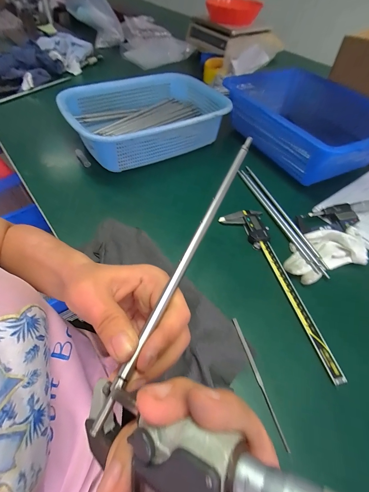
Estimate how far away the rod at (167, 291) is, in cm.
18.3
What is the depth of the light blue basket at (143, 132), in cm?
53.6
